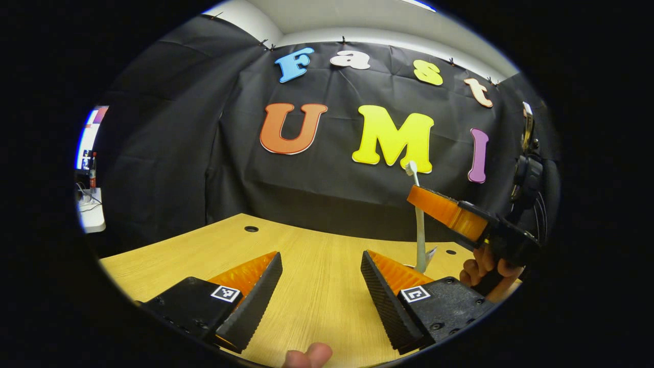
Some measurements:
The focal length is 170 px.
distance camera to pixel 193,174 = 550mm
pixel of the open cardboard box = not in view
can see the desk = YES
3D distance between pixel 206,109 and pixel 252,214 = 618mm
